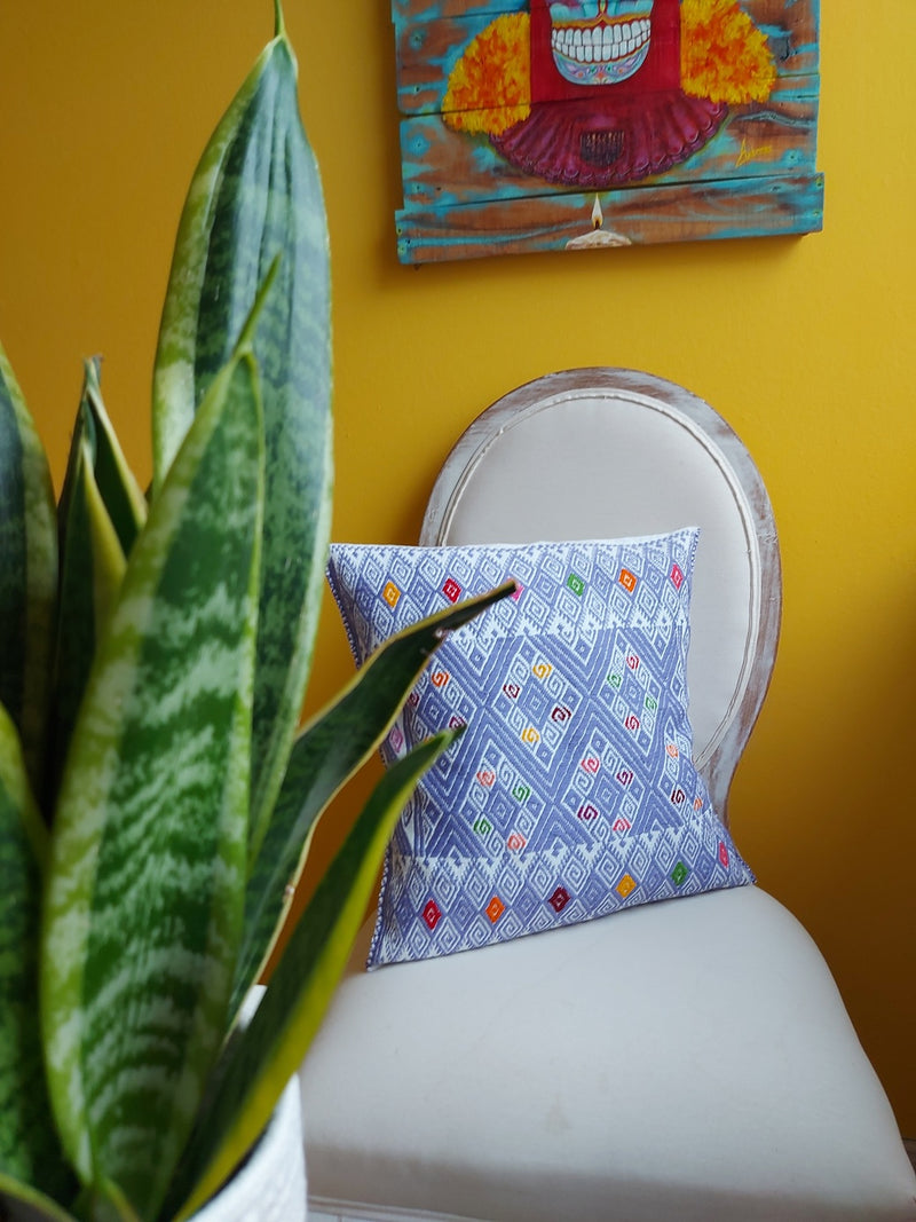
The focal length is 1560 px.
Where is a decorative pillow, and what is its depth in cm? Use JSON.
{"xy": [542, 739], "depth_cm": 155.8}
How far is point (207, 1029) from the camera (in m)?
0.85
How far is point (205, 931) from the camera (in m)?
0.85
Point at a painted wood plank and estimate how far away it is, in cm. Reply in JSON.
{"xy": [617, 218], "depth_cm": 202.6}
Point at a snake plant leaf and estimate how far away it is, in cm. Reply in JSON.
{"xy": [287, 348], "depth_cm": 93.6}
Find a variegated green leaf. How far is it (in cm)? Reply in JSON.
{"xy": [85, 567], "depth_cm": 90.2}
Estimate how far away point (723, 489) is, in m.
1.87
